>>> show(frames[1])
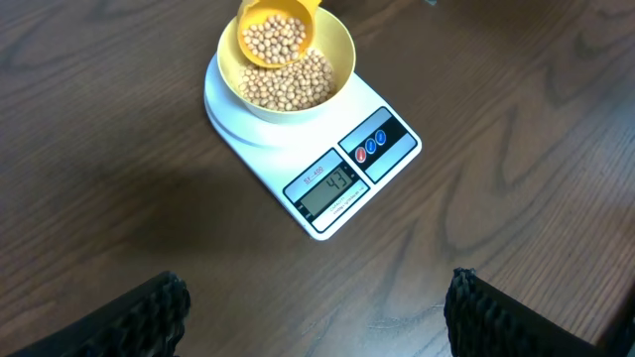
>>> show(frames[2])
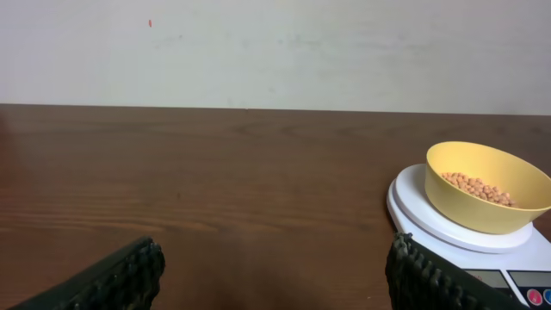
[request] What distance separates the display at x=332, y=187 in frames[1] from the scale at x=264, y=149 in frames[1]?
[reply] around 7.6 cm
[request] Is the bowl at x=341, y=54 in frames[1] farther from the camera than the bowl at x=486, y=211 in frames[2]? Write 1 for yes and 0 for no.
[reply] 1
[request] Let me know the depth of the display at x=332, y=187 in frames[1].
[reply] around 31.3 cm
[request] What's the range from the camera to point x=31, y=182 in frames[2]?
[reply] around 37.1 cm
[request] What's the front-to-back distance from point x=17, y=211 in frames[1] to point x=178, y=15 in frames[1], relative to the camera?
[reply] around 8.7 cm
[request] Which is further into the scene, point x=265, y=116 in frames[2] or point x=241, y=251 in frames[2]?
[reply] point x=265, y=116 in frames[2]
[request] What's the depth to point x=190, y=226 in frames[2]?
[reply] around 32.0 cm
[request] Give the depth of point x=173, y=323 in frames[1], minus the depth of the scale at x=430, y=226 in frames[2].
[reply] -20.0 cm
